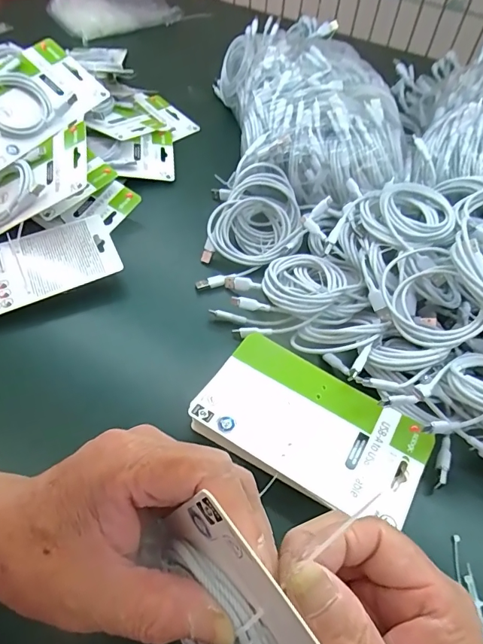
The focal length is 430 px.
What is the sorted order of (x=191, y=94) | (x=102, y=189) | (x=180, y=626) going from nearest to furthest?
(x=180, y=626) < (x=102, y=189) < (x=191, y=94)

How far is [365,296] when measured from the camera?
437 millimetres

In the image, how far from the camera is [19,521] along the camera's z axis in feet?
0.613

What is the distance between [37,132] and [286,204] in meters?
0.300

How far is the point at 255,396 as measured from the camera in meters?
0.367

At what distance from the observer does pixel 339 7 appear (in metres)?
1.144

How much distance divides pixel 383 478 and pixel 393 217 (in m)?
0.244

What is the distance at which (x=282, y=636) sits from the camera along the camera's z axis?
17.2cm

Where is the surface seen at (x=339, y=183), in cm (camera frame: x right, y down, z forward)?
(11.2, -15.8, 49.6)

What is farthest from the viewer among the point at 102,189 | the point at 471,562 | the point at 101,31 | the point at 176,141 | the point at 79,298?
the point at 101,31

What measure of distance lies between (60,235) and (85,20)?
0.588 meters

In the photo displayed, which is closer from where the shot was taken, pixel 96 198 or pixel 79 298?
pixel 79 298

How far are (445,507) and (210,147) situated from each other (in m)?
0.546

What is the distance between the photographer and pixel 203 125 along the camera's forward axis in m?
0.677

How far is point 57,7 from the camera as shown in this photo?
0.815 m

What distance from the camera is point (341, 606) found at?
0.550 ft

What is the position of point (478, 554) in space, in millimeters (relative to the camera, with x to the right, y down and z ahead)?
(178, 175, 326)

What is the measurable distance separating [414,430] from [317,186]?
11.43 inches

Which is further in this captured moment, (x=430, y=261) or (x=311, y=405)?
(x=430, y=261)

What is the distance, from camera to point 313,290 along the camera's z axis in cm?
42.8

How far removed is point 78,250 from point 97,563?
369mm

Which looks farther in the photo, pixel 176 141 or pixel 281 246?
pixel 176 141

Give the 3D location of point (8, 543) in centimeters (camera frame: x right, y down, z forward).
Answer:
(-9.8, 9.4, 18.4)
